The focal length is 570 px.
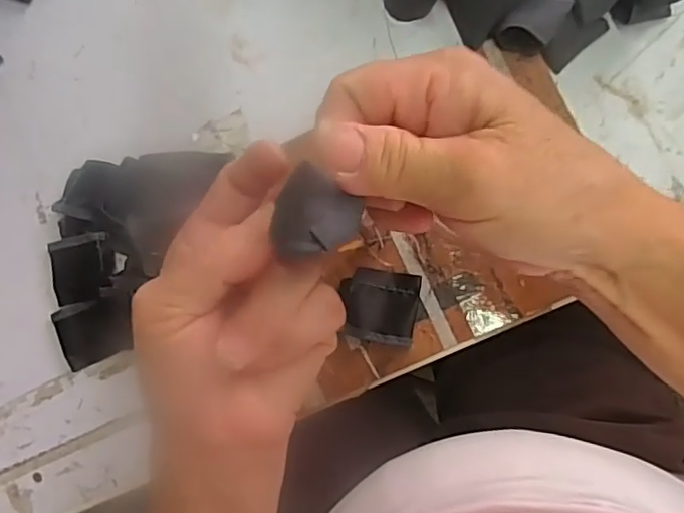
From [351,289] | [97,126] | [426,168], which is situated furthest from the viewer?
[97,126]

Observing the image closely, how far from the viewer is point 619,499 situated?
0.343m

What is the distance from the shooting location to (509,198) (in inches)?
6.91

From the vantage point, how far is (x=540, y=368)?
45.5cm

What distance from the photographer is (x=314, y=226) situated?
178mm

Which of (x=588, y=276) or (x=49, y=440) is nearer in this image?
(x=588, y=276)

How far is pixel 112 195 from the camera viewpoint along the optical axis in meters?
0.415

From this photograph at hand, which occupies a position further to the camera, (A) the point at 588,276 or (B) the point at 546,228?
(A) the point at 588,276

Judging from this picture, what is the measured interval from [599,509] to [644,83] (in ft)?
0.887

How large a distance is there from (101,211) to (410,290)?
0.760ft

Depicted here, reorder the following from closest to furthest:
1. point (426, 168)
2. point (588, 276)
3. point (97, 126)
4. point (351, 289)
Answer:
point (426, 168) → point (588, 276) → point (351, 289) → point (97, 126)

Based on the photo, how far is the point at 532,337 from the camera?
1.513ft

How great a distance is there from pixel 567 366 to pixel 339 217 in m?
0.322

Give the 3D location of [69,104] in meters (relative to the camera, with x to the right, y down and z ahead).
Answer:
(-0.214, -0.119, 0.434)

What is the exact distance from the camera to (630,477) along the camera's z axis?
37.5cm

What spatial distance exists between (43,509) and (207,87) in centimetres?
34.5

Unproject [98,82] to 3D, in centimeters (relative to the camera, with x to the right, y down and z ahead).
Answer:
(-19.1, -13.5, 43.4)

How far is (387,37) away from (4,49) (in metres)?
0.301

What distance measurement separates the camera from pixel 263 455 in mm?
210

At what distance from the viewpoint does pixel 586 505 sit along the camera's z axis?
328 millimetres

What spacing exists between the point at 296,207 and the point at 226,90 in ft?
0.920

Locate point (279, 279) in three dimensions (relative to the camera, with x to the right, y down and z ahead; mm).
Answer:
(-22, 8, 194)

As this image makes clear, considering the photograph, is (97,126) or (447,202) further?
(97,126)
